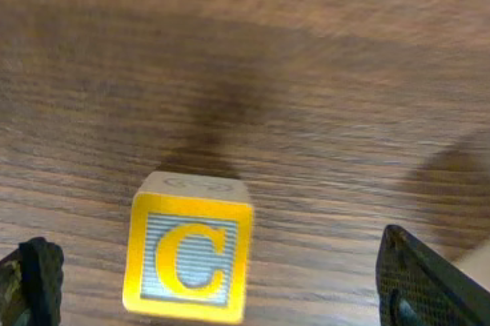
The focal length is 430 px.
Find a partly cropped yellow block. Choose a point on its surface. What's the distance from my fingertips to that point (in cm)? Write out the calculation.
Where the fingertips would meet: at (200, 259), depth ≈ 9.5 cm
Partly cropped yellow block: at (193, 212), depth ≈ 10.5 cm
Ahead = object depth - fingertip depth = 10.5 - 9.5 = 1.0 cm
Right of the fingertips ≈ -0.2 cm
Down from the fingertips ≈ -0.8 cm
Distance = sqrt(ahead^2 + right^2 + down^2) = sqrt(1.0^2 + (-0.2)^2 + (-0.8)^2) = 1.3 cm
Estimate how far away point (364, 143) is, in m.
0.137
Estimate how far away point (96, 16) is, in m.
0.139
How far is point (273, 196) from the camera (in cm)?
13.8
